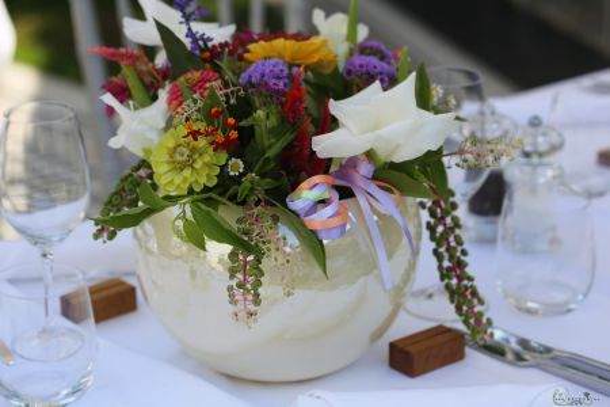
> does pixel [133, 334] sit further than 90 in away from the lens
No.
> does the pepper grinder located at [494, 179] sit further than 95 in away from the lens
No.
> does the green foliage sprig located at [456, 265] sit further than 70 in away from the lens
No.
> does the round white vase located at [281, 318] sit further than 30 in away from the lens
Yes.
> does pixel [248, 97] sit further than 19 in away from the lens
Yes.
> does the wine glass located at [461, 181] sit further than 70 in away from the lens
No.
